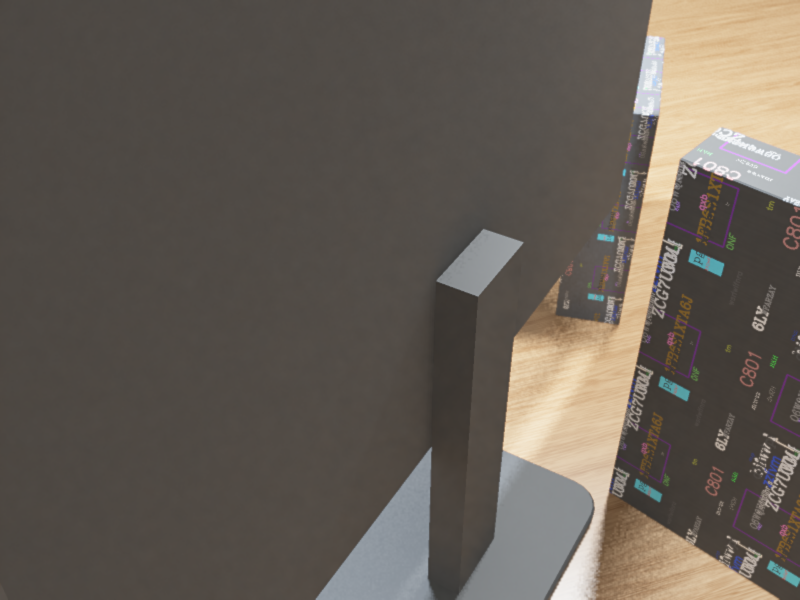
Q: Tell me the distance from the camera to the spot at pixel [499, 212].
A: It's 55.9 cm away.
Q: Please tell me the depth of the spot at pixel [586, 251] as seen from the camera.
A: 85.8 cm.
Q: Give me the range from the camera to the spot at pixel [638, 496].
A: About 72.6 cm.
Q: How far off is the spot at pixel [255, 164] from whoever took this picture?
A: I'd estimate 32.9 cm.
Q: Compute the depth of the spot at pixel [302, 403] in camera coordinates.
A: About 42.1 cm.
Q: what is distance between the spot at pixel [255, 164] and the spot at pixel [121, 54]
A: Just about 7.8 cm.
